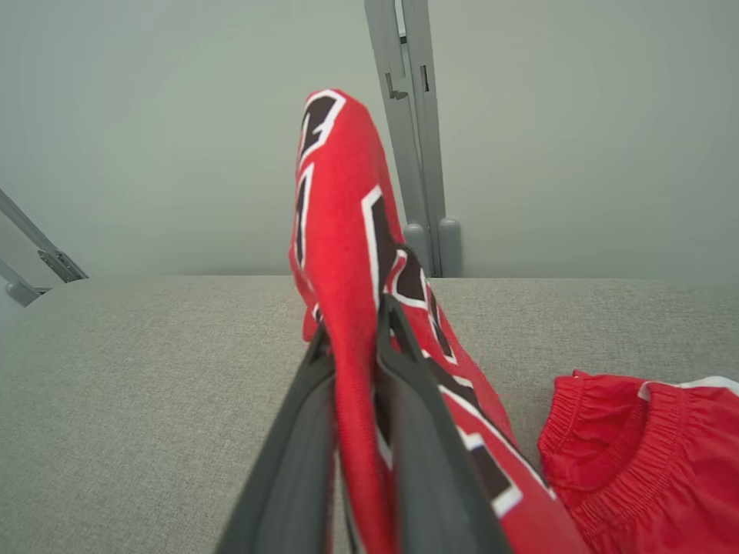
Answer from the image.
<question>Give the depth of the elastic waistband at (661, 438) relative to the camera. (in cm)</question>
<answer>Around 19 centimeters</answer>
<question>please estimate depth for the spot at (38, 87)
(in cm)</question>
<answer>Around 55 centimeters</answer>
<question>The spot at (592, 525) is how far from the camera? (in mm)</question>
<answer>Around 191 millimeters</answer>
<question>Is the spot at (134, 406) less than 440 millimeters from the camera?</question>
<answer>Yes</answer>
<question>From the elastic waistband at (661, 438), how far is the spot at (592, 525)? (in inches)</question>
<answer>Around 2 inches</answer>
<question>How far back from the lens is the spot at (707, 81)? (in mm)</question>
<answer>Around 408 millimeters</answer>
